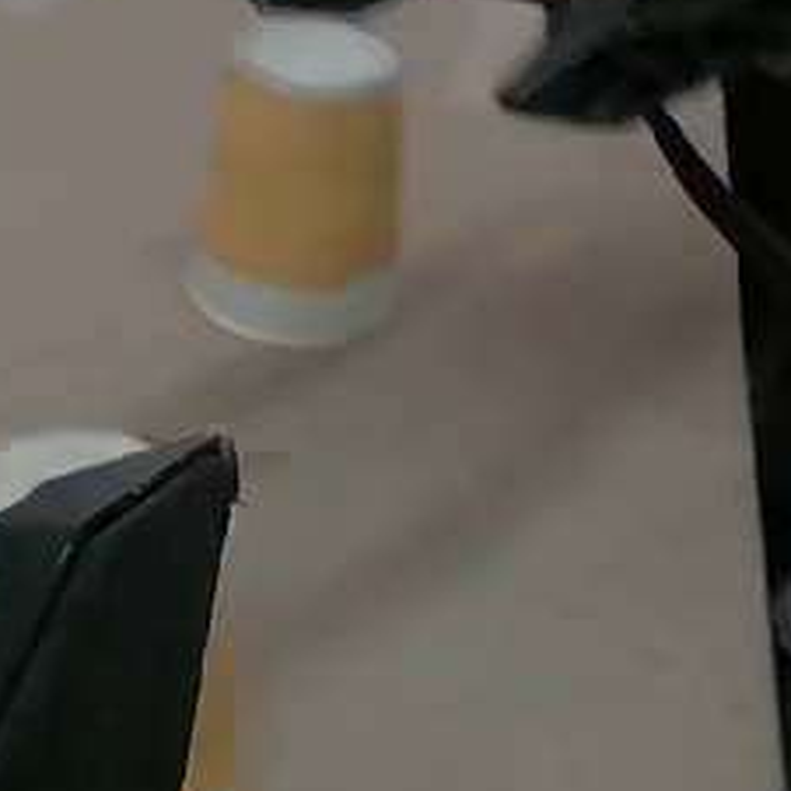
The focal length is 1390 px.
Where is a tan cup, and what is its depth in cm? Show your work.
Position in the image: (295, 271)
Opposite edges: (210, 163), (395, 201)
Apparent size = √((395 − 210)² + (201 − 163)²) = 189 px
True size ≈ 5.6 cm
Depth = focal length × true size ÷ apparent size = 1390 × 5.6 ÷ 189 = 41.2 cm
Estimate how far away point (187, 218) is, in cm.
48.4
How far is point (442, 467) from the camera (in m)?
0.40
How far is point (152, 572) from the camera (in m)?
0.09
